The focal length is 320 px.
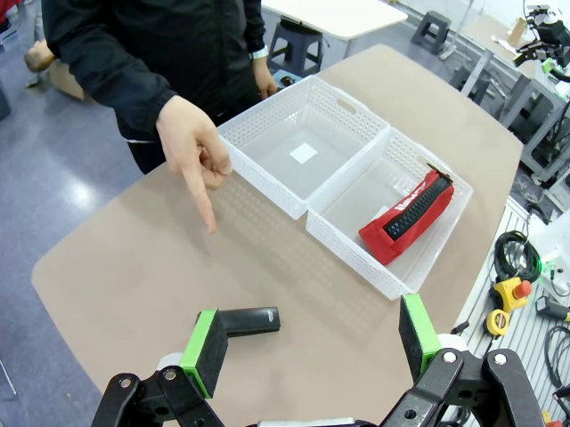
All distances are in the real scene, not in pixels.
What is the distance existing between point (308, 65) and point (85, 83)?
207.6 cm

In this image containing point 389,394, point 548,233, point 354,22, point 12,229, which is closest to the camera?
point 389,394

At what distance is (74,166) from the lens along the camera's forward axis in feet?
5.386

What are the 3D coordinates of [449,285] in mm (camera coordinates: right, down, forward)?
(302, 123, 538)

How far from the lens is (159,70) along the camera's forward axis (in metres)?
0.545

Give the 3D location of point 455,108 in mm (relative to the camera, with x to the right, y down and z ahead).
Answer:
(513, -335, 848)

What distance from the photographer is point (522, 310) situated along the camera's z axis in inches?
26.66

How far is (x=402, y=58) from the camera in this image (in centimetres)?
95.0

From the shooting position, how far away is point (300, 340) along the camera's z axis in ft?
1.497

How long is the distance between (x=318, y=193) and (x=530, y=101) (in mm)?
3119

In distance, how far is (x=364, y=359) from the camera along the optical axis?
451 millimetres

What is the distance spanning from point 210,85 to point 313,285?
47.0 cm

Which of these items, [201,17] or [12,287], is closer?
[201,17]

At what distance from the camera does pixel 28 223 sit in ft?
4.666

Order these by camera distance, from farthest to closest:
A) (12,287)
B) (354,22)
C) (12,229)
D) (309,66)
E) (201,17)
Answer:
(309,66), (12,229), (12,287), (354,22), (201,17)

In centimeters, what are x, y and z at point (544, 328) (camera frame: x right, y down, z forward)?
(71.5, 30.4, 65.1)

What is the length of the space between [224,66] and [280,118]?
0.554 feet

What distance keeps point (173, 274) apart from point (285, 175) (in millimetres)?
275

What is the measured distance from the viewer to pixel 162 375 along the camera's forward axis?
9.4 cm

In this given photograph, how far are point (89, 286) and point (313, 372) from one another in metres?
0.372

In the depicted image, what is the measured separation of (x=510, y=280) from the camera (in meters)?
0.657

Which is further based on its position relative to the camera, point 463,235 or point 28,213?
point 28,213

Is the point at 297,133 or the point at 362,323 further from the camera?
the point at 297,133
